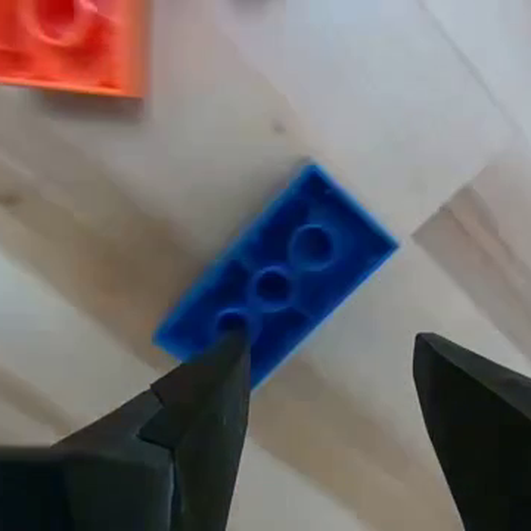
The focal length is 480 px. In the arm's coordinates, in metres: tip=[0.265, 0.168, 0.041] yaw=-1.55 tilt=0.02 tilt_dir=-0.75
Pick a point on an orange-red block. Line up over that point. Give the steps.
Orange-red block: at (62, 43)
Where the gripper would land: (329, 303)
Error right in the image ~ -0.062 m
Error up in the image ~ 0.065 m
Image right, in the arm's axes = (cos(yaw), sin(yaw)) = (cos(-1.55), sin(-1.55)) = (0.021, -1.000)
Image up, in the arm's axes = (-sin(yaw), cos(yaw)) = (1.000, 0.021)
Move = error right * image right + error up * image up = -0.062 * (0.021, -1.000) + 0.065 * (1.000, 0.021) = (0.064, 0.063) m
New position = tip + move = (0.265, 0.168) + (0.064, 0.063) = (0.329, 0.231) m
Length of the move = sqrt(0.064**2 + 0.063**2) = 0.090 m
Lined up before the move (within 0.02 m)? 0.090 >= 0.02, so no
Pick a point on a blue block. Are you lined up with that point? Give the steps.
Blue block: at (279, 280)
Where the gripper would land: (329, 303)
Error right in the image ~ -0.014 m
Error up in the image ~ 0.007 m
Image right, in the arm's axes = (cos(yaw), sin(yaw)) = (cos(-1.55), sin(-1.55)) = (0.021, -1.000)
Image up, in the arm's axes = (-sin(yaw), cos(yaw)) = (1.000, 0.021)
Move = error right * image right + error up * image up = -0.014 * (0.021, -1.000) + 0.007 * (1.000, 0.021) = (0.007, 0.014) m
New position = tip + move = (0.265, 0.168) + (0.007, 0.014) = (0.272, 0.182) m
Length of the move = sqrt(0.007**2 + 0.014**2) = 0.016 m
Lined up (within 0.02 m)? 0.016 < 0.02, so yes
